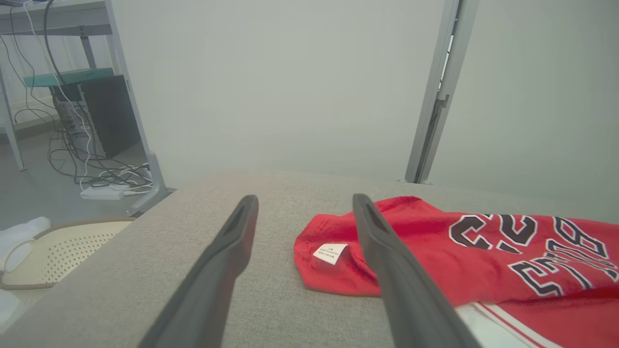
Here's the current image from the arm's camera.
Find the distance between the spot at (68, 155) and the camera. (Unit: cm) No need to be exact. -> Approximately 146 centimeters.
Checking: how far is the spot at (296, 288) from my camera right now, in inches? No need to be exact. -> 10 inches.
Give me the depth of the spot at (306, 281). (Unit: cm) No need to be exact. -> The camera is 24 centimeters from the spot at (306, 281).
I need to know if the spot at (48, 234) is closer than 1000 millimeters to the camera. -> Yes
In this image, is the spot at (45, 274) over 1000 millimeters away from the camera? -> No
